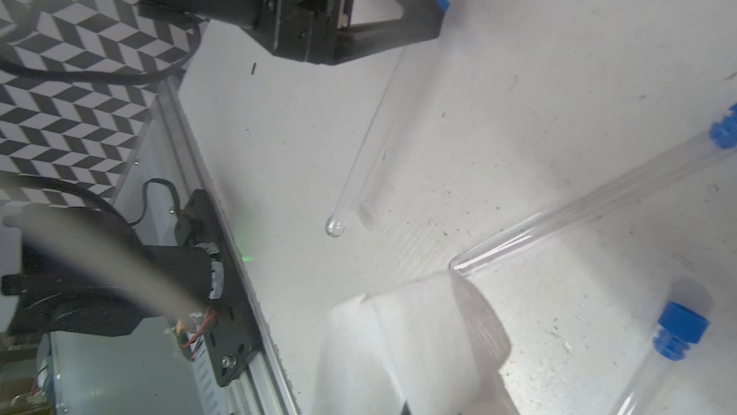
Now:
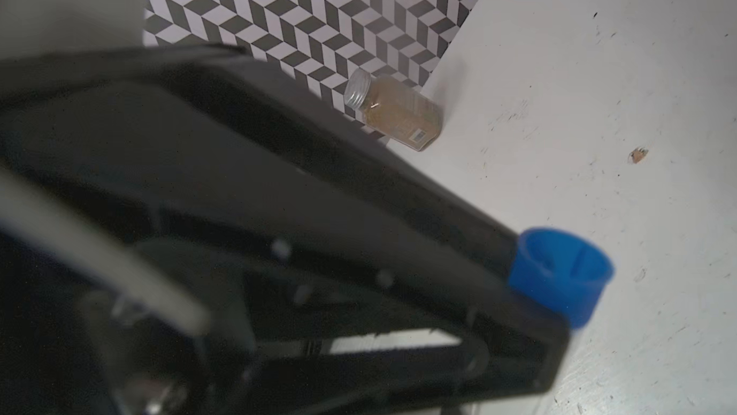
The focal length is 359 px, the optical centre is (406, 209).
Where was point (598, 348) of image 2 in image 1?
[480, 162]
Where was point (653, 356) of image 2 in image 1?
[531, 150]
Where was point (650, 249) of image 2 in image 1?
[519, 52]
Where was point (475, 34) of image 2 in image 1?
out of view
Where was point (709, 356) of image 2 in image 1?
[579, 131]
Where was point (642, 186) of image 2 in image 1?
out of view
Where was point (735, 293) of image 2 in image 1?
[596, 67]
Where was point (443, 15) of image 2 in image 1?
out of view
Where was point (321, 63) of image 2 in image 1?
out of view
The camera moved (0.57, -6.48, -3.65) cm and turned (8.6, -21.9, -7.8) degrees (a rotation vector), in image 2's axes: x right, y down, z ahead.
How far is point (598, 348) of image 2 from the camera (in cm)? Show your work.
Same point in image 1: (480, 162)
Lens distortion: small, but non-square pixels can throw off triangulation
Estimated depth ≈ 22.4 cm
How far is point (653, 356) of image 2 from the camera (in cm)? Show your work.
Same point in image 1: (531, 150)
Lens distortion: small, but non-square pixels can throw off triangulation
Estimated depth ≈ 20.0 cm
